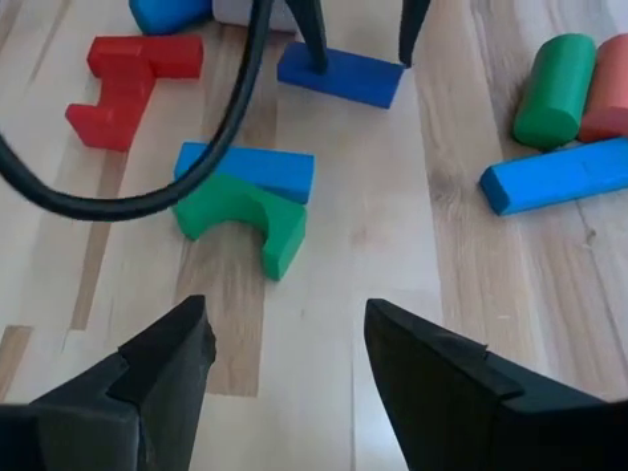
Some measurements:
sideways offset of the orange-red block near (615, 118) from fingertips = right by 0.180 m
the orange-red block near (615, 118) forward offset from the gripper tips along the gripper's pointing direction = 0.135 m
fingers-to-orange-red block near (615, 118) vertical offset, tool frame = up by 0.037 m
